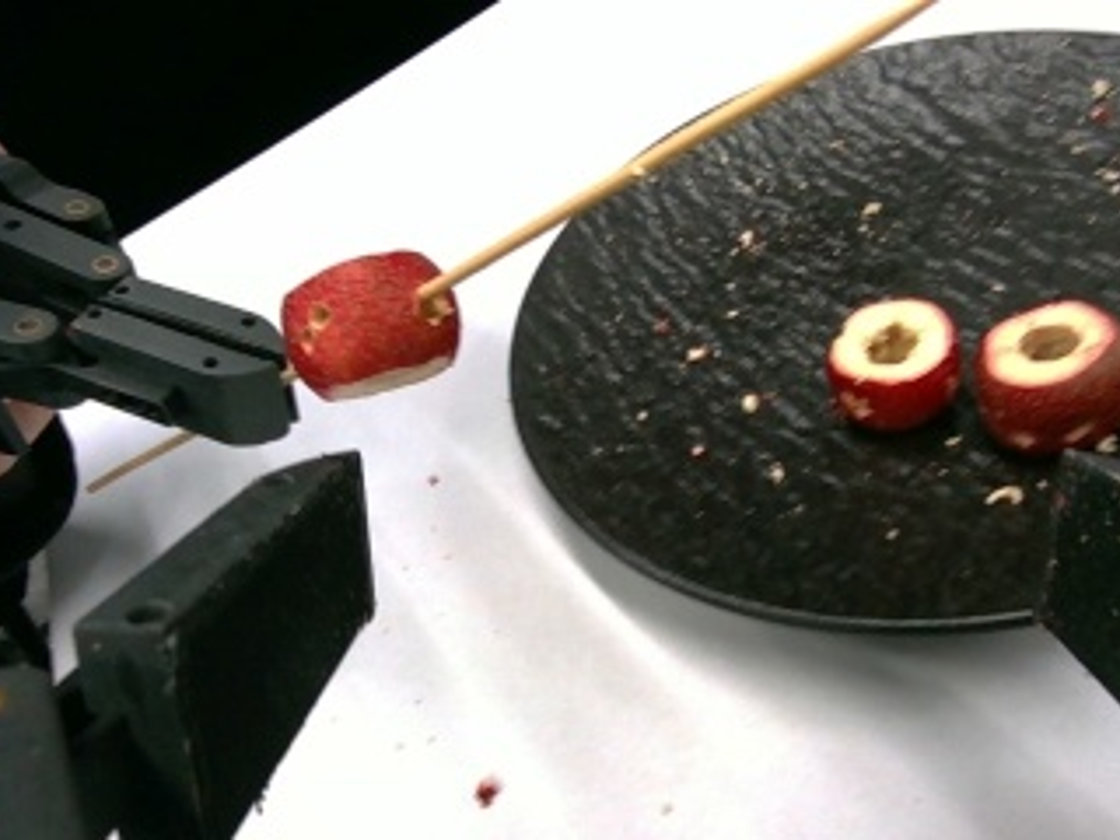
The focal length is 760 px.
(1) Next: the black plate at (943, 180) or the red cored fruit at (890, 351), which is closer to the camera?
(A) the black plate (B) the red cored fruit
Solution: B
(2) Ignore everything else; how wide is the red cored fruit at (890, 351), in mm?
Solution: 27 mm.
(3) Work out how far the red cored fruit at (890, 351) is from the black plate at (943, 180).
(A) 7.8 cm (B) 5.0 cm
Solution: A
